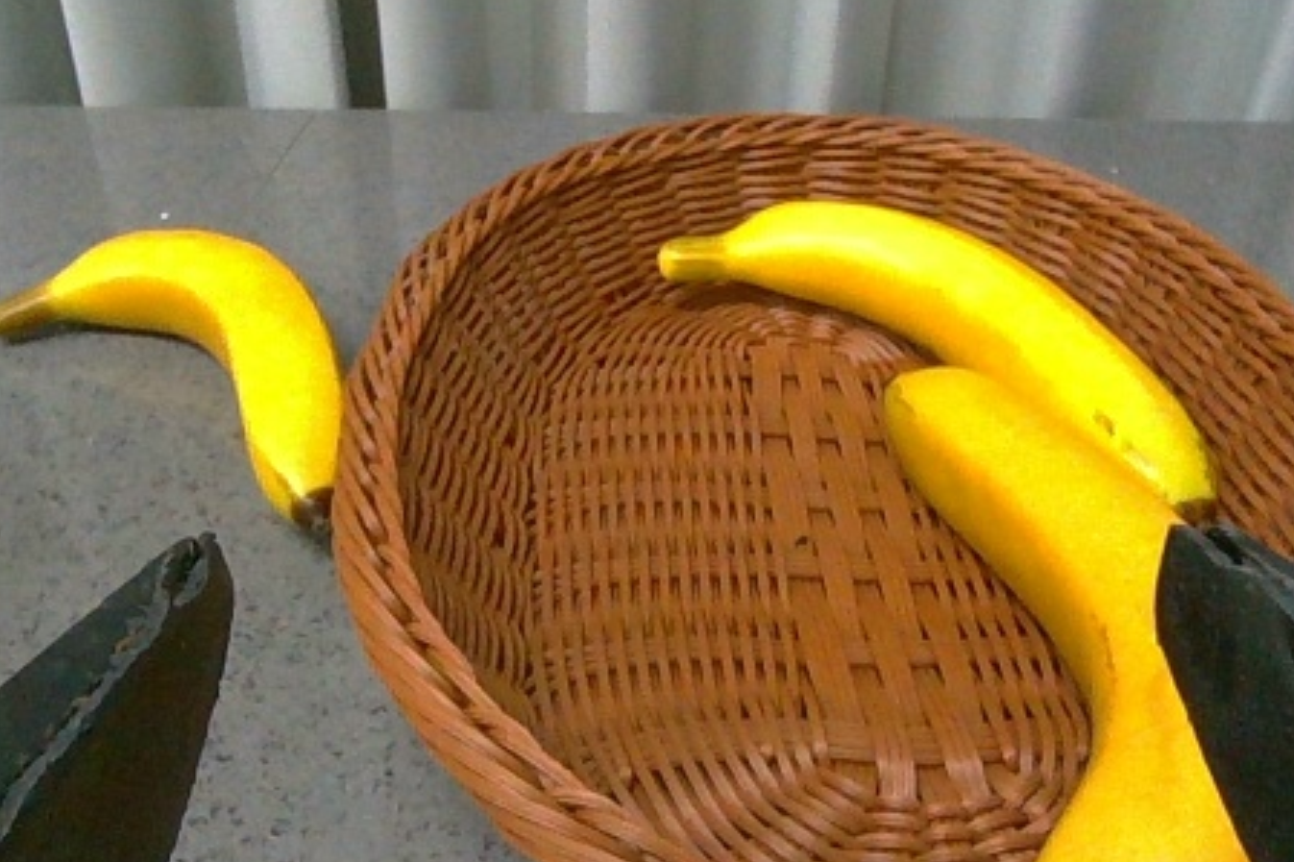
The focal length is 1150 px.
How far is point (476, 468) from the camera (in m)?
0.319
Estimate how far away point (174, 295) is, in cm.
40.7
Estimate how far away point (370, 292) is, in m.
0.463
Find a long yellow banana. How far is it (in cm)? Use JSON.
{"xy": [920, 275], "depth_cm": 38.5}
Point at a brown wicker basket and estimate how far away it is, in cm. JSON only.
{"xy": [658, 598], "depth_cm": 30.0}
